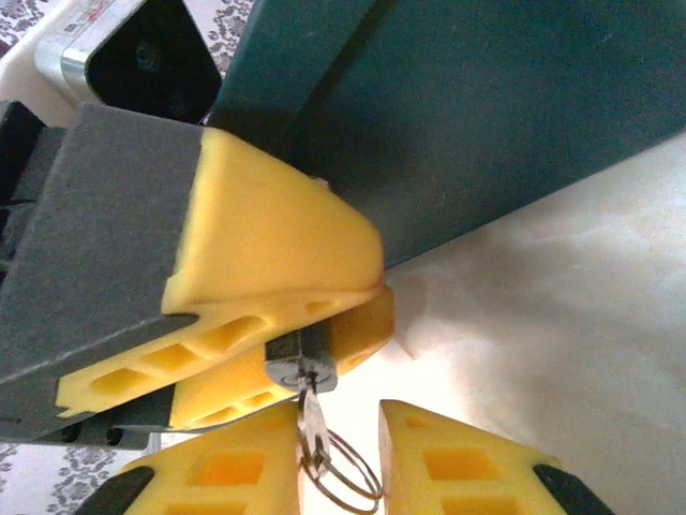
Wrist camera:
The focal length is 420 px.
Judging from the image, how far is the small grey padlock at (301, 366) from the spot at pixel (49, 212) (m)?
They're about 0.055 metres apart.

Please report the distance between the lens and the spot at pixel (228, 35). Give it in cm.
That's 65.6 centimetres.

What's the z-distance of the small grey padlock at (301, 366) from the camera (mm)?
About 93 millimetres from the camera.

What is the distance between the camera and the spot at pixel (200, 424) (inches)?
Somewhere near 4.2 inches.

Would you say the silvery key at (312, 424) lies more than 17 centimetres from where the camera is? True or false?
false

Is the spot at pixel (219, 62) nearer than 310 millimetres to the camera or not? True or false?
false

